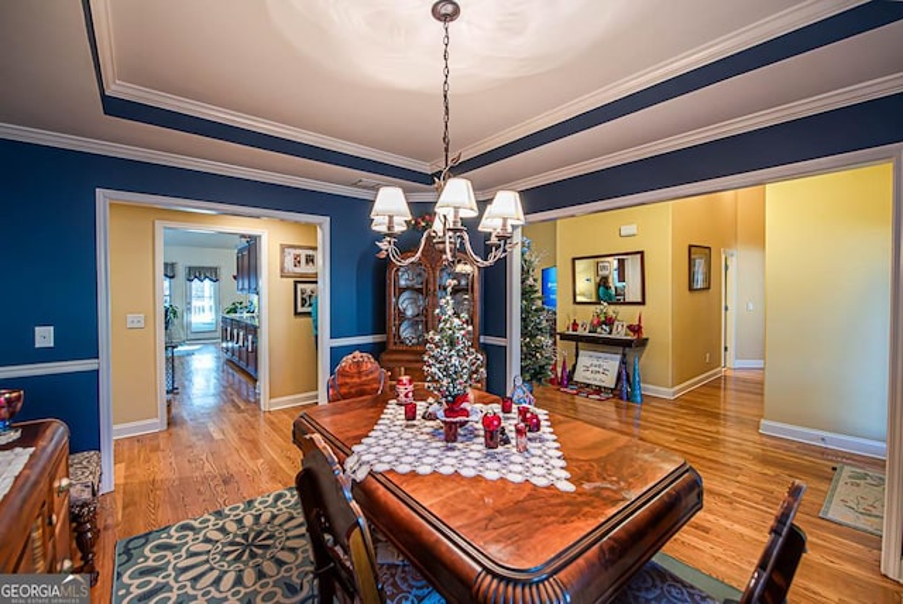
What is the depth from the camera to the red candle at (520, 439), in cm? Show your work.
Opposite edges: (521, 422), (522, 452)
Physical size across the line of sight ≈ 11.9 cm
Size in pixels = √((522 - 521)² + (452 - 422)²) = 30 px
Focal length ≈ 410 px
Distance = focal length · physical size / size in pixels = 410 · 11.9 / 30 = 162.6 cm
